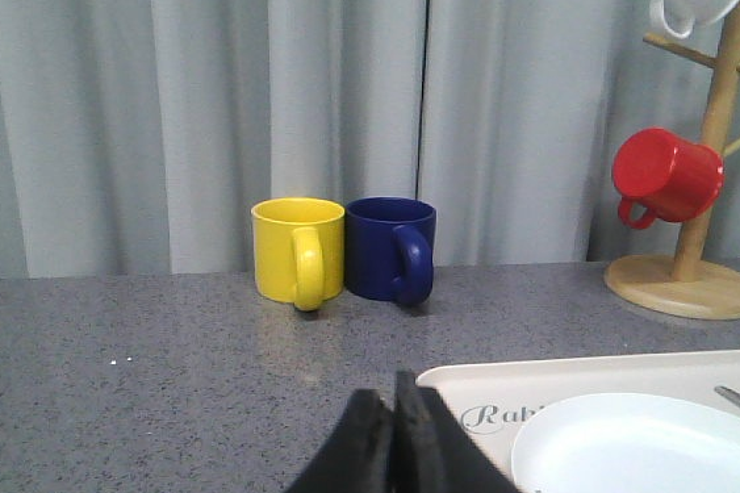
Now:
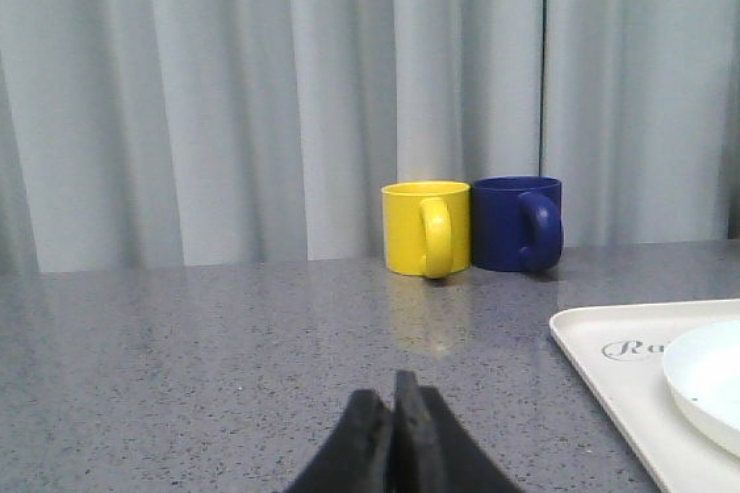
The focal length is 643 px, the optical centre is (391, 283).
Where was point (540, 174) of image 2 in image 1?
[417, 194]
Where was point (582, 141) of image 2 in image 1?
[458, 164]
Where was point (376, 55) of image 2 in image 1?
[248, 58]
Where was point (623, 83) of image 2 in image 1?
[500, 108]
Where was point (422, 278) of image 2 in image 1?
[293, 307]
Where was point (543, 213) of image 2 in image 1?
[415, 250]
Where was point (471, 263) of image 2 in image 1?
[344, 287]
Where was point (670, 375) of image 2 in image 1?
[519, 466]
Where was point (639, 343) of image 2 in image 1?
[495, 409]
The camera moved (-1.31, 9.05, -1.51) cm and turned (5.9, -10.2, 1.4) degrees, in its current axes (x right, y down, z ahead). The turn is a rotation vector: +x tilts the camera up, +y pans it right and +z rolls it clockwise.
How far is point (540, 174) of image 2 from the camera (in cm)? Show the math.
Match in image 1: (417, 194)
Lens distortion: small
Corrected for the turn = (417, 194) rotated by (-5.9, 10.2, -1.4) degrees = (532, 258)
Parallax in y = 258 - 174 = 84 px
Pixels from centre = 258 - 283 = -25 px
Depth = (focal length * move down - pixels from centre * move ahead) / parallax = (643 * 9.05 - (-25) * (-1.51)) / 84 = (5819.15 - 37.75) / 84 = 5781.4 / 84 = 68.8 cm
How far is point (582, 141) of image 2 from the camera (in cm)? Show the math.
Match in image 1: (458, 164)
Lens distortion: small
Corrected for the turn = (458, 164) rotated by (-5.9, 10.2, -1.4) degrees = (573, 226)
Parallax in y = 226 - 141 = 85 px
Pixels from centre = 226 - 283 = -57 px
Depth = (focal length * move down - pixels from centre * move ahead) / parallax = (643 * 9.05 - (-57) * (-1.51)) / 85 = (5819.15 - 86.07) / 85 = 5733.08 / 85 = 67.4 cm
